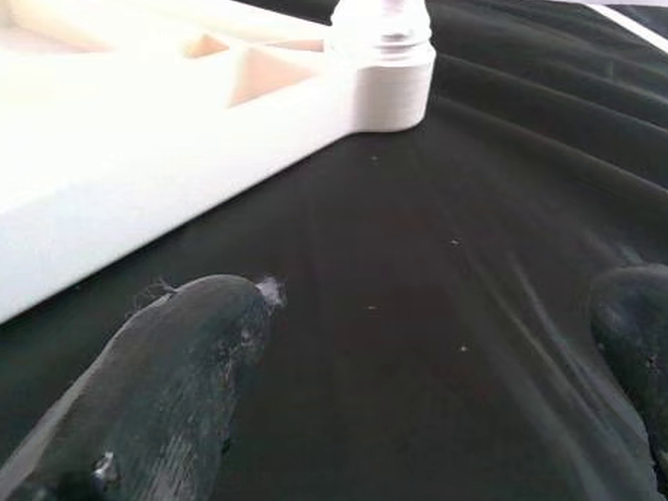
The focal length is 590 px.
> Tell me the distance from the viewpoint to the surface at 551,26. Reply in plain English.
Seen from the camera, the surface at 551,26 lies at a depth of 49.5 cm.
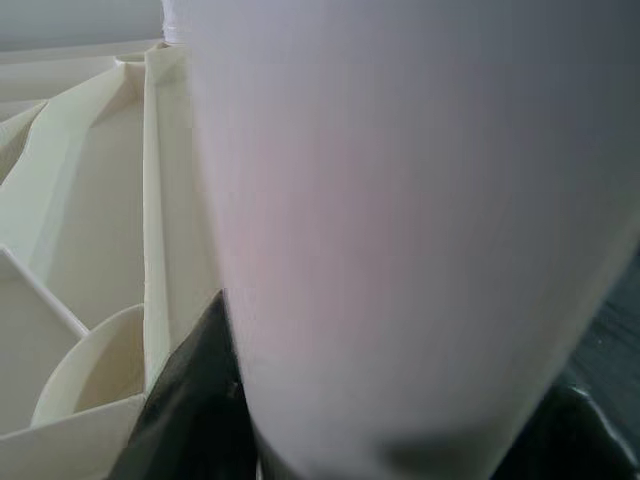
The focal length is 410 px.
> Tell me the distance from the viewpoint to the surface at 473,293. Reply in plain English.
Seen from the camera, the surface at 473,293 lies at a depth of 4.9 cm.
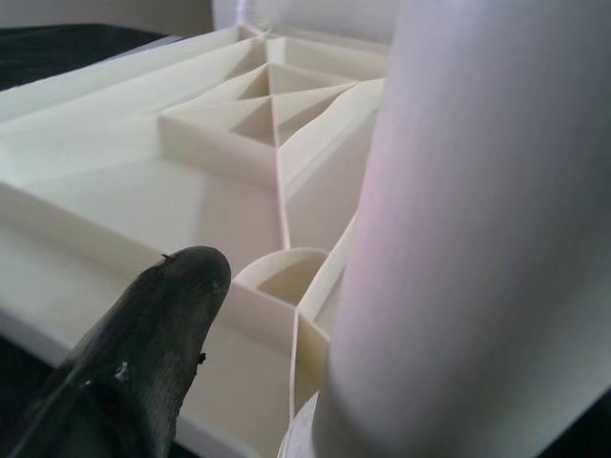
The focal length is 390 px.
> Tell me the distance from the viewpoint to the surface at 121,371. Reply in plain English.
Seen from the camera, the surface at 121,371 lies at a depth of 5.7 cm.
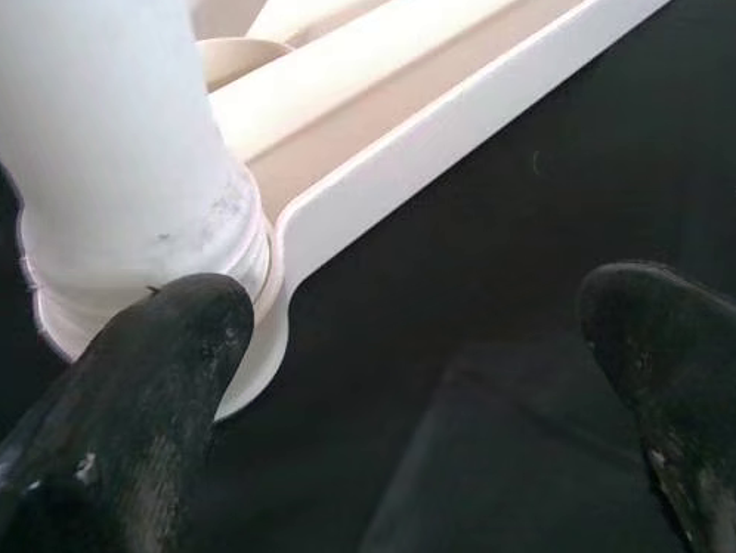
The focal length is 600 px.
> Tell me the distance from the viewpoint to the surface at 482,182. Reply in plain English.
Seen from the camera, the surface at 482,182 lies at a depth of 19.4 cm.
